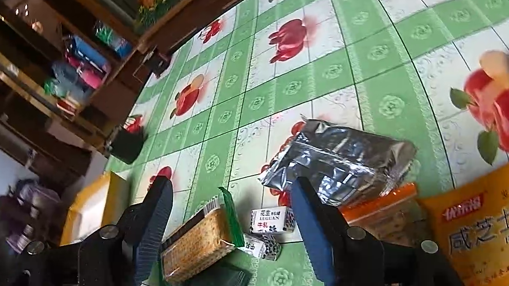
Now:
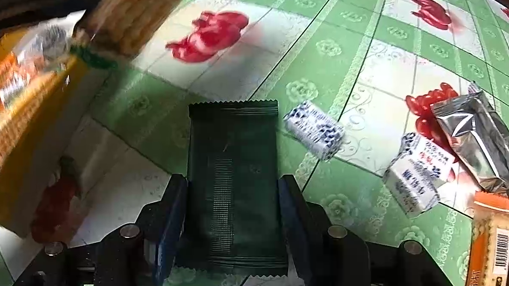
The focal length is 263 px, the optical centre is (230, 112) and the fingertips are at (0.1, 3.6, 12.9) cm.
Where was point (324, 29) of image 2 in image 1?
[209, 147]
